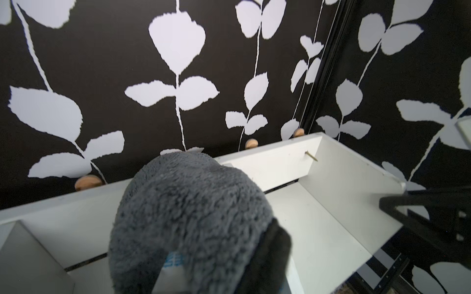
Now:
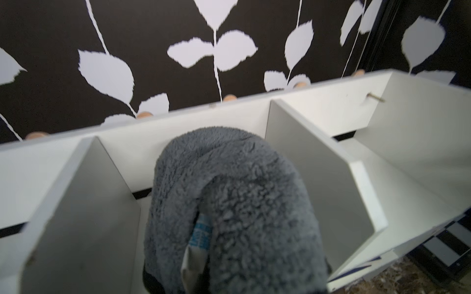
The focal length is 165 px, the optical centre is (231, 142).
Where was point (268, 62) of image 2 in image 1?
[229, 104]
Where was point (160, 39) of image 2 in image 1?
[117, 79]
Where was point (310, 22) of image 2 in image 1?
[265, 73]
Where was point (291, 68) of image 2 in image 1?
[250, 109]
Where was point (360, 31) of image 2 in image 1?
[306, 82]
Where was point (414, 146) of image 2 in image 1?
[340, 198]
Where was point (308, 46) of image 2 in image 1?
[264, 92]
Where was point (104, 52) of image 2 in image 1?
[45, 89]
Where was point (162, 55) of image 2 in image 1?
[118, 95]
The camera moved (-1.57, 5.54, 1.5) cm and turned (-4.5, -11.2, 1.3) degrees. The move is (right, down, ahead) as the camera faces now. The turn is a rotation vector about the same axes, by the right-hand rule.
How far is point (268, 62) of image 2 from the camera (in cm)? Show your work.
Same point in image 1: (229, 104)
Lens distortion: small, but non-square pixels can throw off triangulation
Estimated depth ≈ 41.5 cm
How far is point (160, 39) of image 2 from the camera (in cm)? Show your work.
Same point in image 1: (117, 79)
Lens distortion: small, but non-square pixels can throw off triangulation
Estimated depth ≈ 31.3 cm
